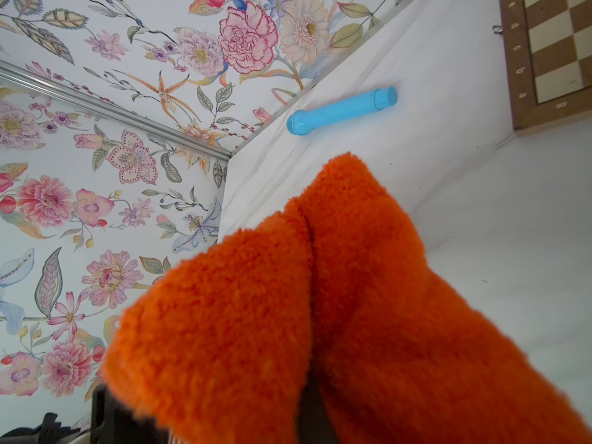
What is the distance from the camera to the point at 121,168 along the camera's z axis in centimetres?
73.3

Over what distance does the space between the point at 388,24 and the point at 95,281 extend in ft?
2.940

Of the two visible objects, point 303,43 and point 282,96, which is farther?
point 282,96

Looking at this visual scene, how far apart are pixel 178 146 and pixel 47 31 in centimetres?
41.8

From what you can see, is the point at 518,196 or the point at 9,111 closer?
the point at 518,196

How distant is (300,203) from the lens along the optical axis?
0.271ft

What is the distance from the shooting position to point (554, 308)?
8.95 inches

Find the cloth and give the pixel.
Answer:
(308, 308)

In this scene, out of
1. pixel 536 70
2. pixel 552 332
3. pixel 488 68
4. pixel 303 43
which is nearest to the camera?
pixel 552 332

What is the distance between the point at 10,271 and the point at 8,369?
0.709ft

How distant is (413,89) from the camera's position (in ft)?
1.182

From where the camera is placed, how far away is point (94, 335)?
0.647 metres

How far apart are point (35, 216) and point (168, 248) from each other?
1.138 feet

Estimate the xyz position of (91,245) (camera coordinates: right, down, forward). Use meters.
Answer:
(-0.595, 0.063, 0.662)

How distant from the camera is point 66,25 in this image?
1.560 feet

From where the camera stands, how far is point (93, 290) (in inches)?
25.75

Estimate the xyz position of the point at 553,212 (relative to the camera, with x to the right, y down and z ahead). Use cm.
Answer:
(21.9, -0.8, 23.8)

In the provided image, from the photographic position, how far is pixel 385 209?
0.080 m
